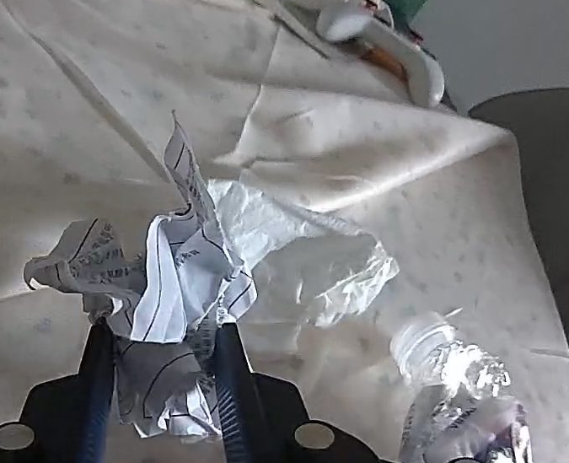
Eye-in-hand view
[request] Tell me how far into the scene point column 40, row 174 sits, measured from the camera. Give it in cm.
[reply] ~20.8 centimeters
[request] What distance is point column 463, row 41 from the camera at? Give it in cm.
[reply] ~98.3 centimeters
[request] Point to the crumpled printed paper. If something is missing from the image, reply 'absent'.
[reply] column 174, row 276
